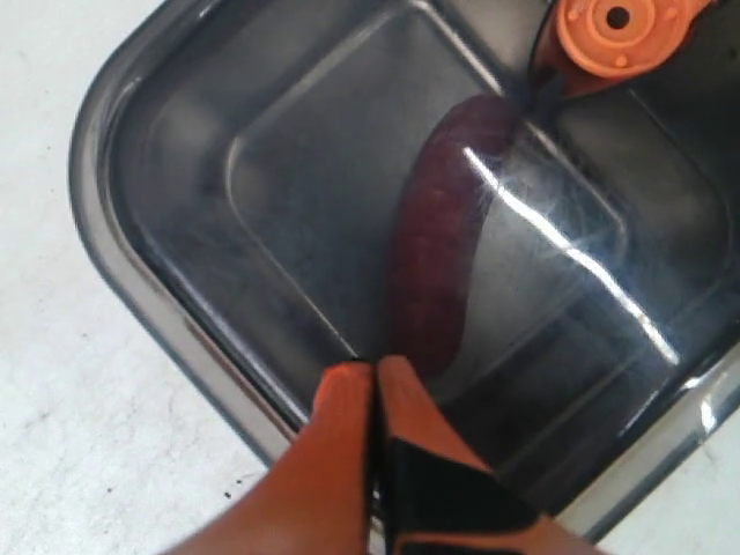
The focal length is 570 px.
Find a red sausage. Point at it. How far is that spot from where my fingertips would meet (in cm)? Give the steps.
Where the fingertips would meet: at (375, 403), depth ≈ 12.0 cm
Red sausage: at (445, 231), depth ≈ 17.5 cm
Ahead = object depth - fingertip depth = 17.5 - 12.0 = 5.5 cm
Right of the fingertips ≈ 2.2 cm
Down from the fingertips ≈ -3.8 cm
Distance = sqrt(ahead^2 + right^2 + down^2) = sqrt(5.5^2 + 2.2^2 + (-3.8)^2) = 7.0 cm
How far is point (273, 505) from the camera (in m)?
0.068
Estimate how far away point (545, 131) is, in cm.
19.1
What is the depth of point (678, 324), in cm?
18.9
